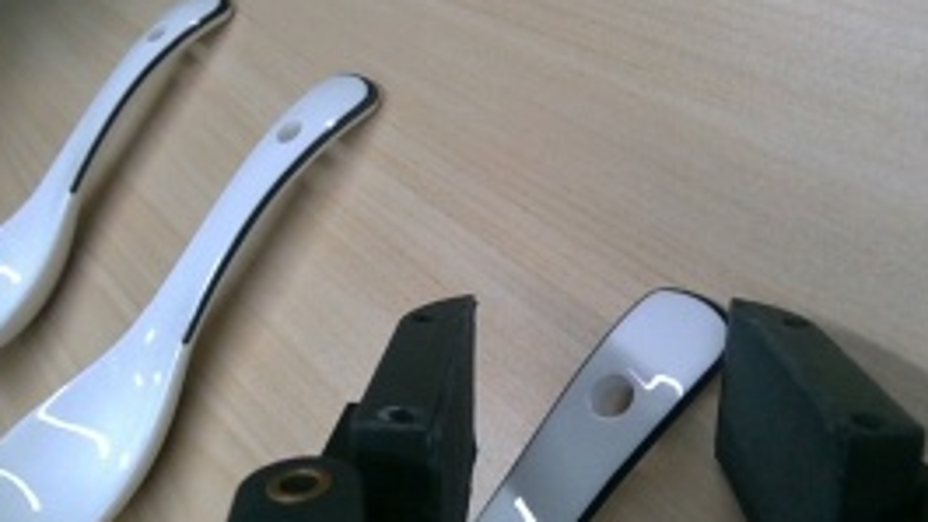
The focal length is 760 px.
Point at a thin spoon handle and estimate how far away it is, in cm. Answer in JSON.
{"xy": [337, 103], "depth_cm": 16.6}
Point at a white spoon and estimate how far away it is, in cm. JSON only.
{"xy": [47, 485], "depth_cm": 16.2}
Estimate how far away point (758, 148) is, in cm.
12.1
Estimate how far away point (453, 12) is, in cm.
16.7
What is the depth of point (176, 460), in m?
0.166
